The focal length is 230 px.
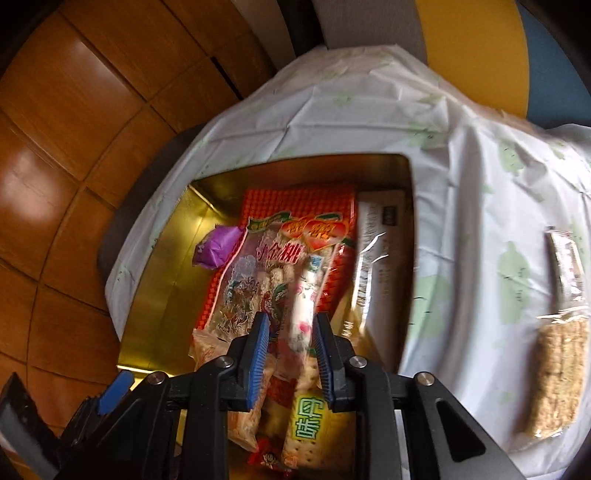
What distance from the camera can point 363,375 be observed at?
0.068m

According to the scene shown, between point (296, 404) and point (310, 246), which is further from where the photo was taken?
point (310, 246)

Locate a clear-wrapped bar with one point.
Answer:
(565, 266)

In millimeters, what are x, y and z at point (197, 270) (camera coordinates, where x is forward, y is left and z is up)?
(266, 115, -17)

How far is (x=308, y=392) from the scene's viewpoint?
4.94 inches

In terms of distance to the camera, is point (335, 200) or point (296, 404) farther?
point (335, 200)

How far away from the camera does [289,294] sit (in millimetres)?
170

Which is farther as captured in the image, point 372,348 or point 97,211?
point 97,211

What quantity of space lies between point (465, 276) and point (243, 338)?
0.540 ft

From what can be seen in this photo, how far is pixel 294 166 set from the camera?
21.0 centimetres

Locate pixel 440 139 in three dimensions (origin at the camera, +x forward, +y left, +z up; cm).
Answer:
(19.2, -17.3, 13.6)

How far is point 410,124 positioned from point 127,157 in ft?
2.812

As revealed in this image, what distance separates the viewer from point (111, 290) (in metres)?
0.365

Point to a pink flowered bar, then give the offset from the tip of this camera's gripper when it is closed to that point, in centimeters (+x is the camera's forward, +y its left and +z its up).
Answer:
[303, 295], offset (2.9, -0.8, 0.9)

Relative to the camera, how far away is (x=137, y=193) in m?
0.551

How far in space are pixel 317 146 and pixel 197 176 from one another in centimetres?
23.9

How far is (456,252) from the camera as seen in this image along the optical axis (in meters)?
0.152

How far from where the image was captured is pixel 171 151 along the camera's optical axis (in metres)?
0.562

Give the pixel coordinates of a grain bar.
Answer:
(562, 373)

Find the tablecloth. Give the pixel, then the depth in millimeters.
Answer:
(462,221), 155 millimeters

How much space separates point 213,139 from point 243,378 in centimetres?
49.5
